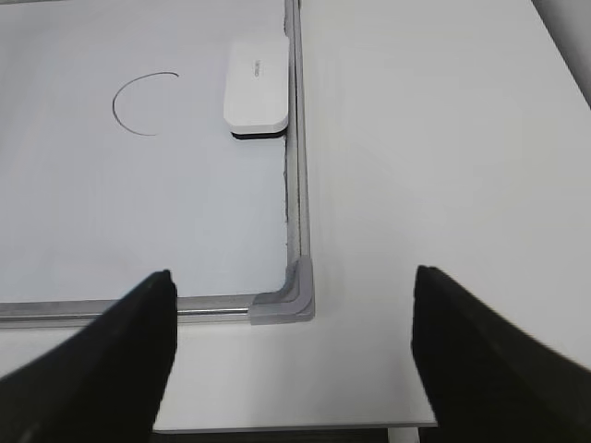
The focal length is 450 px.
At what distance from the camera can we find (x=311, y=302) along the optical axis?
335 millimetres

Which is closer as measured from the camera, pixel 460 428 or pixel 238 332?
pixel 460 428

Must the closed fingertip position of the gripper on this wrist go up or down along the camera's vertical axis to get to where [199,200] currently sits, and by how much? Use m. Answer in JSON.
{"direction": "up", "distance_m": 0.029}

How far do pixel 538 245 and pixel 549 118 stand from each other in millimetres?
148

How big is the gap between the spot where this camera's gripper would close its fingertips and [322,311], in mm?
227

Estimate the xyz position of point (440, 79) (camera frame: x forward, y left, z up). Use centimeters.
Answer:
(47.9, -15.1, 13.1)

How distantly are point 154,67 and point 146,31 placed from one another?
0.230ft

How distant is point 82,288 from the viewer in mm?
354

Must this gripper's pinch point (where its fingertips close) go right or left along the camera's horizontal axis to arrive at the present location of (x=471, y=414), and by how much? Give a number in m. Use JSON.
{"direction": "right", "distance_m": 0.034}

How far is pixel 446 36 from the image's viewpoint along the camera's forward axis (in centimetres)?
51.9

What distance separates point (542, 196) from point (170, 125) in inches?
13.70

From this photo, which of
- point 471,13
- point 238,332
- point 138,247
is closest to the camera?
point 238,332

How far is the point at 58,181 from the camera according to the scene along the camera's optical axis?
416 millimetres

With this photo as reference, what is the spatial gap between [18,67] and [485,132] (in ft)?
1.660

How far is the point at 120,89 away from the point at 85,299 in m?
0.239

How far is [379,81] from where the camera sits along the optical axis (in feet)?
1.578

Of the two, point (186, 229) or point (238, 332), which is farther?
point (186, 229)

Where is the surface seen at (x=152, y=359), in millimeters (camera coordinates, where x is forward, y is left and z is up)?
(102, 32, -35)

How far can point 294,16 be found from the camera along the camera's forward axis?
545 millimetres

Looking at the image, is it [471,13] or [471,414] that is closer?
[471,414]

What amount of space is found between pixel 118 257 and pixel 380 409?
230 mm

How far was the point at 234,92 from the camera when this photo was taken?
0.437m

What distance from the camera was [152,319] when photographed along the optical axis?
0.334ft

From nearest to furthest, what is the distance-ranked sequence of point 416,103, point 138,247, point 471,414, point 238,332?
point 471,414
point 238,332
point 138,247
point 416,103

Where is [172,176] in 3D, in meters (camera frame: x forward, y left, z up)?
(0.414, 0.114, 0.025)

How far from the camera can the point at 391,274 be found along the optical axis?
35.4 cm

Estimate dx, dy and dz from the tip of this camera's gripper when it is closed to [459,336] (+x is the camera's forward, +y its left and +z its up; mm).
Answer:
(-30, -33, -1)
